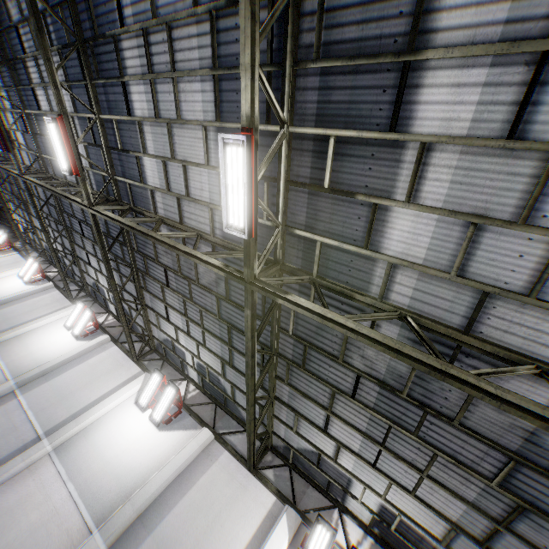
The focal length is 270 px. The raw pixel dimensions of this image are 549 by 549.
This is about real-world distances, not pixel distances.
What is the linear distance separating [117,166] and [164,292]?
4828mm

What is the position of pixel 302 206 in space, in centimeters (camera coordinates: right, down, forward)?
(57, -138, 557)

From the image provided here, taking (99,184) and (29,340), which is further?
(29,340)

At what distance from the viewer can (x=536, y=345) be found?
3.99m

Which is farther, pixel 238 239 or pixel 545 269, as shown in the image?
pixel 238 239

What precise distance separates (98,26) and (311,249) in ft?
28.0

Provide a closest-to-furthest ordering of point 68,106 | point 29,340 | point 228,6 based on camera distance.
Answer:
point 228,6 → point 68,106 → point 29,340

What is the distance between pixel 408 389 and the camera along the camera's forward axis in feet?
18.4

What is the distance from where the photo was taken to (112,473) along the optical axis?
30.2 feet

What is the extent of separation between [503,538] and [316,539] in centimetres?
433

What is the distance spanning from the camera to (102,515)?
8.25 metres

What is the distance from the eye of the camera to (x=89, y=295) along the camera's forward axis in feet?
59.1

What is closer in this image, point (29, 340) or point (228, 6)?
point (228, 6)

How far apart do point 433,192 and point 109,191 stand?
11295 millimetres

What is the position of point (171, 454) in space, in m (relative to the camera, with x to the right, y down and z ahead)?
(-3.66, 6.42, 9.80)

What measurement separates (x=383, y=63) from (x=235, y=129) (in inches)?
123

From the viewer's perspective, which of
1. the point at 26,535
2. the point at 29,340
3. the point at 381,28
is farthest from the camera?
the point at 29,340

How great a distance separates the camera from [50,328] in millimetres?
15133

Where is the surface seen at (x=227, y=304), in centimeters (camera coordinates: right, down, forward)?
(-146, 95, 858)

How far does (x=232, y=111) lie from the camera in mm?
5789

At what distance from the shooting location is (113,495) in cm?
869

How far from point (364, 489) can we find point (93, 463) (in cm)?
896

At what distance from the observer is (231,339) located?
30.2 feet
